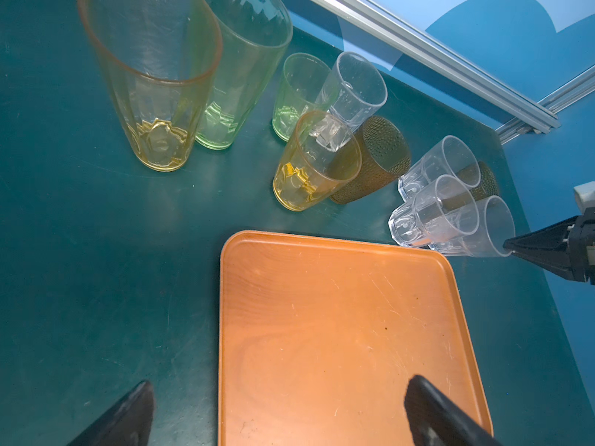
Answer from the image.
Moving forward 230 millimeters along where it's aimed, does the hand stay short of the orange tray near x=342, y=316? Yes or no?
no
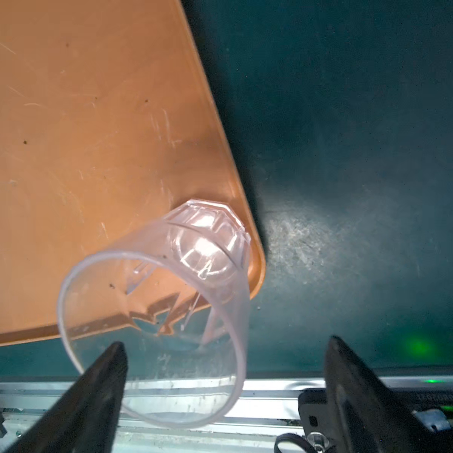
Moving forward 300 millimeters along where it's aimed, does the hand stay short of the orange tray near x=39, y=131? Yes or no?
no
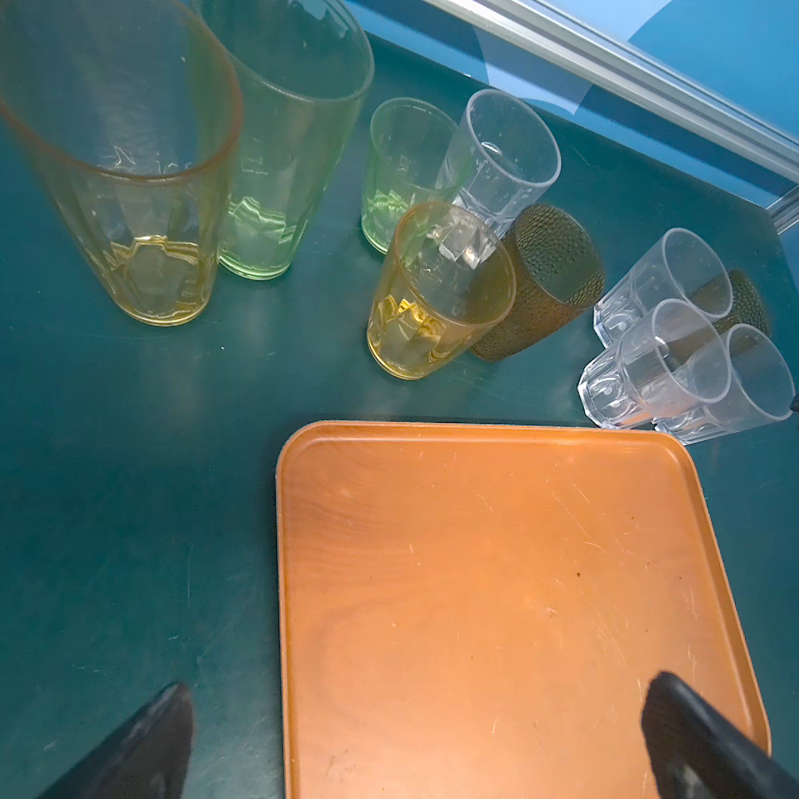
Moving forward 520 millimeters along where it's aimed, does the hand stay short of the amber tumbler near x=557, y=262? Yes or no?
no
